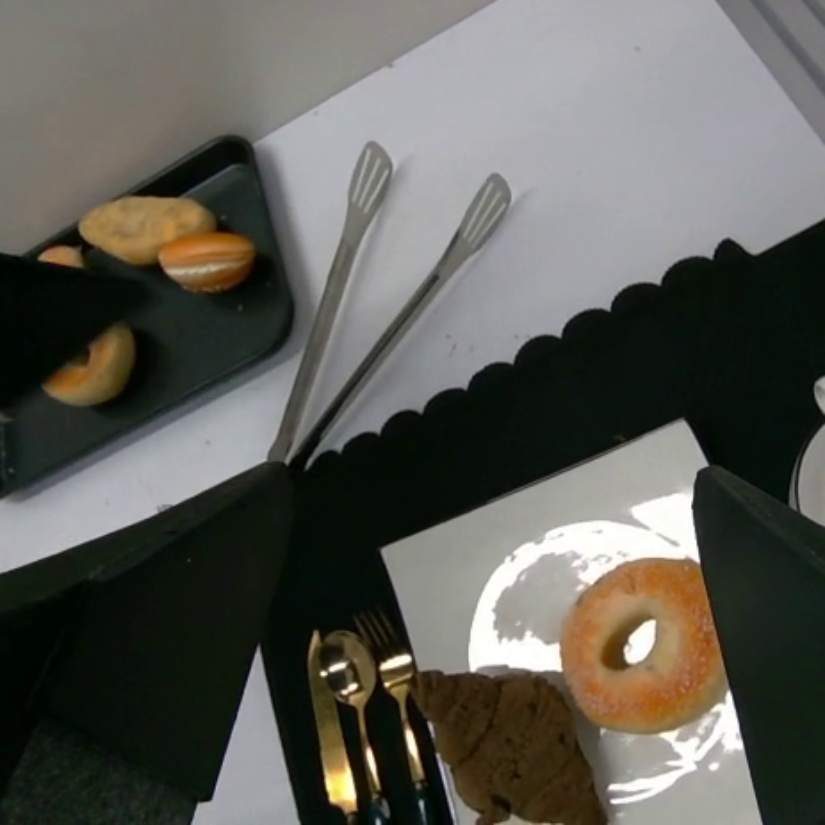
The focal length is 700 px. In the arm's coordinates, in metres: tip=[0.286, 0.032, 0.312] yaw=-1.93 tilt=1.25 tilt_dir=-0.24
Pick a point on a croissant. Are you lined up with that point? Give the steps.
Croissant: at (503, 727)
Where the gripper would land if lowered straight down: (672, 583)
Gap right in the picture ≈ -0.088 m
Gap up in the picture ≈ -0.071 m
Picture right, in the arm's axes = (cos(yaw), sin(yaw)) = (cos(-1.93), sin(-1.93)) = (-0.352, -0.936)
Picture up, in the arm's axes = (-sin(yaw), cos(yaw)) = (0.936, -0.352)
Move = gap right × picture right + gap up × picture up = -0.088 × (-0.352, -0.936) + (-0.071) × (0.936, -0.352) = (-0.035, 0.107) m
Target = tip + move = (0.286, 0.032) + (-0.035, 0.107) = (0.251, 0.139) m
Length of the move = √((-0.035)² + 0.107²) = 0.113 m
Lined up (within 0.02 m)? 0.113 ≥ 0.02, so no
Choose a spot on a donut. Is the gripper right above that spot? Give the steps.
Donut: at (656, 695)
Where the gripper would land if lowered straight down: (672, 583)
Gap right in the picture ≈ -0.012 m
Gap up in the picture ≈ -0.056 m
Picture right, in the arm's axes = (cos(yaw), sin(yaw)) = (cos(-1.93), sin(-1.93)) = (-0.352, -0.936)
Picture up, in the arm's axes = (-sin(yaw), cos(yaw)) = (0.936, -0.352)
Move = gap right × picture right + gap up × picture up = -0.012 × (-0.352, -0.936) + (-0.056) × (0.936, -0.352) = (-0.048, 0.031) m
Target = tip + move = (0.286, 0.032) + (-0.048, 0.031) = (0.238, 0.063) m
Length of the move = √((-0.048)² + 0.031²) = 0.057 m
Lined up (within 0.02 m)? 0.057 ≥ 0.02, so no
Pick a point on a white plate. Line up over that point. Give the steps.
White plate: at (487, 583)
Where the gripper would land if lowered straight down: (672, 583)
Gap right in the picture ≈ -0.116 m
Gap up in the picture ≈ 0.005 m
Picture right, in the arm's axes = (cos(yaw), sin(yaw)) = (cos(-1.93), sin(-1.93)) = (-0.352, -0.936)
Picture up, in the arm's axes = (-sin(yaw), cos(yaw)) = (0.936, -0.352)
Move = gap right × picture right + gap up × picture up = -0.116 × (-0.352, -0.936) + 0.005 × (0.936, -0.352) = (0.046, 0.107) m
Target = tip + move = (0.286, 0.032) + (0.046, 0.107) = (0.332, 0.139) m
Length of the move = √(0.046² + 0.107²) = 0.116 m
Lined up before the move (within 0.02 m)? 0.116 ≥ 0.02, so no
